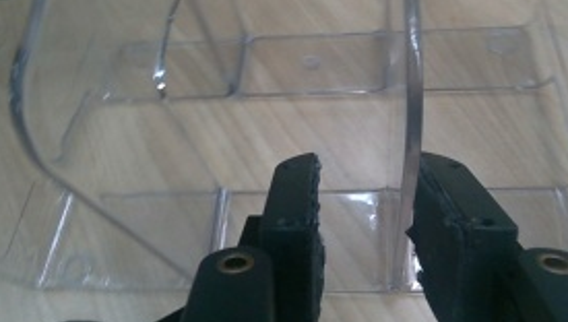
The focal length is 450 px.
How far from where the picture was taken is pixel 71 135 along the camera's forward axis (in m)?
0.25

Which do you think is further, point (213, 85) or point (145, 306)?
point (213, 85)

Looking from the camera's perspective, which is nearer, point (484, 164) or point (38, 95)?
point (484, 164)

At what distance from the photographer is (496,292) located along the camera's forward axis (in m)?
0.07

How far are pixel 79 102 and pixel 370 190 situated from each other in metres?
0.17

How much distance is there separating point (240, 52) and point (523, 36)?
15.5cm

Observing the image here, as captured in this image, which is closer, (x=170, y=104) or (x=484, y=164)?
(x=484, y=164)

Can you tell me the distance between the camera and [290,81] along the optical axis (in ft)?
0.79

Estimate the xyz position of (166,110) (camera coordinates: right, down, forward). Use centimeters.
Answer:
(-6.2, -2.7, 24.6)

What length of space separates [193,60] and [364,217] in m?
0.14

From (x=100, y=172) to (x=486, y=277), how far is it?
20.5cm

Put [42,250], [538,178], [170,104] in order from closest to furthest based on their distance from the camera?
1. [538,178]
2. [42,250]
3. [170,104]

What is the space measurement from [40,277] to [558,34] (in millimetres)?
283

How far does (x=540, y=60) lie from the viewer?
0.723 feet

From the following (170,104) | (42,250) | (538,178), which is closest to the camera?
(538,178)

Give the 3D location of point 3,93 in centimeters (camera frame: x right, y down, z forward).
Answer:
(-16.0, -3.9, 27.4)

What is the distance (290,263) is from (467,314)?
1.24 inches

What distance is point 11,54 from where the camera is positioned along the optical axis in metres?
0.29

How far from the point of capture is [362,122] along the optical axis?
0.724ft

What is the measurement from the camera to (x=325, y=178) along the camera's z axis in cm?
20.9

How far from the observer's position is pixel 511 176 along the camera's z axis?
7.59 inches

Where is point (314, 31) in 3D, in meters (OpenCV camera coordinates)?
(0.018, -0.074, 0.256)

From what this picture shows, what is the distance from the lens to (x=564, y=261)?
0.218 feet
